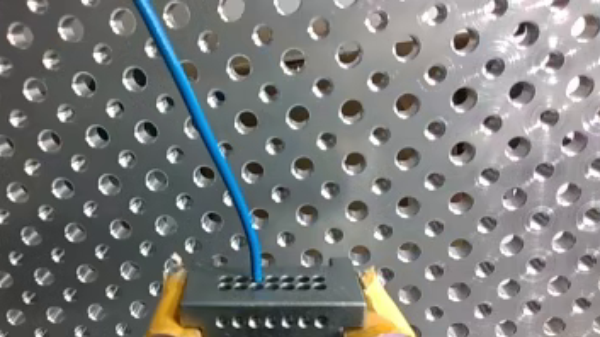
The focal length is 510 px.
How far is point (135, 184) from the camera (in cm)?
21.1
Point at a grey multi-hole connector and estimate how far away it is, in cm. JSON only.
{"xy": [294, 310], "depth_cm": 11.2}
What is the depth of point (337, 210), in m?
0.208
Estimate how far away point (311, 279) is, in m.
0.121
